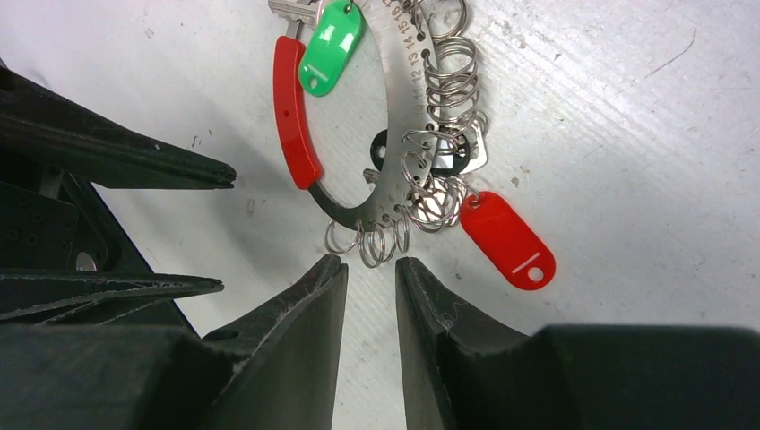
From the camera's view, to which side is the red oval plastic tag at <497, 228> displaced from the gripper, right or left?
Right.
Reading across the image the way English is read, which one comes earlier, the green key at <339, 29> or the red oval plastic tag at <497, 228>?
The green key.
